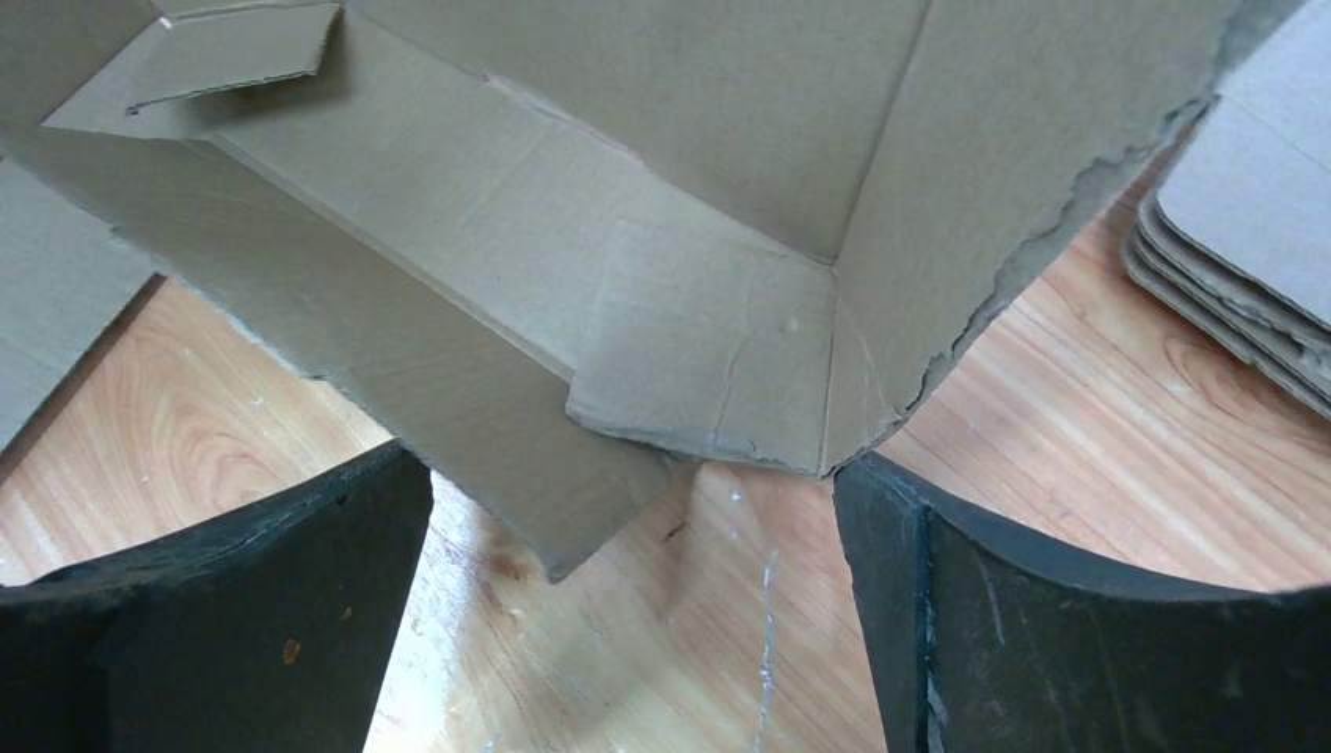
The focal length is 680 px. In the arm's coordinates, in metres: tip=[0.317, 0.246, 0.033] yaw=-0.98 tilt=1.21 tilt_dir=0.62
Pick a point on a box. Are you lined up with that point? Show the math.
Box: pixel (634, 234)
Going straight down, the gripper lands at: (635, 459)
Offset right in the picture ≈ 0.000 m
Offset up in the picture ≈ 0.060 m
Picture right, in the arm's axes = (cos(yaw), sin(yaw)) = (cos(-0.98), sin(-0.98)) = (0.557, -0.830)
Picture up, in the arm's axes = (-sin(yaw), cos(yaw)) = (0.830, 0.557)
Move = offset right · picture right + offset up · picture up = 0.000 · (0.557, -0.830) + 0.060 · (0.830, 0.557) = (0.050, 0.033) m
Target = tip + move = (0.317, 0.246) + (0.050, 0.033) = (0.367, 0.279) m
Distance to move = √(0.050² + 0.033²) = 0.060 m
Lined up (within 0.02 m)? 0.060 ≥ 0.02, so no
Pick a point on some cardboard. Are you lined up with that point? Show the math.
Cardboard: pixel (71, 281)
Going straight down, the gripper lands at: (635, 459)
Offset right in the picture ≈ -0.172 m
Offset up in the picture ≈ 0.060 m
Picture right, in the arm's axes = (cos(yaw), sin(yaw)) = (cos(-0.98), sin(-0.98)) = (0.557, -0.830)
Picture up, in the arm's axes = (-sin(yaw), cos(yaw)) = (0.830, 0.557)
Move = offset right · picture right + offset up · picture up = -0.172 · (0.557, -0.830) + 0.060 · (0.830, 0.557) = (-0.046, 0.176) m
Target = tip + move = (0.317, 0.246) + (-0.046, 0.176) = (0.271, 0.422) m
Distance to move = √((-0.046)² + 0.176²) = 0.182 m
Lined up (within 0.02 m)? 0.182 ≥ 0.02, so no
